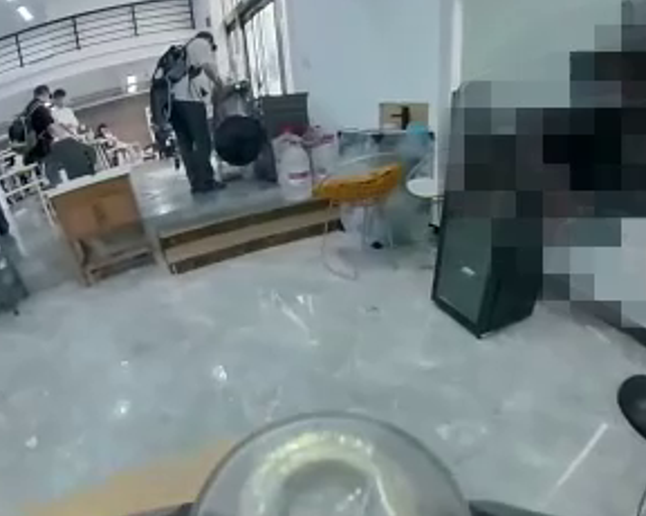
measured depth of the surface at <579, 346>: 4.8 ft.
the surface at <608, 440>-the surface at <595, 306> closer to camera: The surface at <608, 440>.
camera proximity the surface at <344, 21> vs the surface at <389, 205>: The surface at <389, 205>.
est. distance the surface at <595, 306> to the surface at <389, 205>: 5.1 ft.
the surface at <79, 164> z-depth: 8.1 ft.
the surface at <525, 301> observed depth: 5.3 ft.
the surface at <79, 164> to the surface at <608, 440> dist: 12.4 ft.
